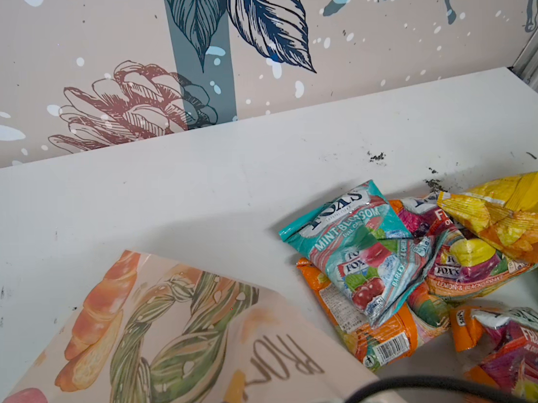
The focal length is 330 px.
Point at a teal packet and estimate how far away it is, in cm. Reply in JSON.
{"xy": [351, 235], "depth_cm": 36.4}
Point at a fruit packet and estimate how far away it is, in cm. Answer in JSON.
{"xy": [533, 213], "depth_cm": 31.6}
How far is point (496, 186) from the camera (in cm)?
34.3
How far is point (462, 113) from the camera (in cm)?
54.9
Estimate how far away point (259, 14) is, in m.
0.465
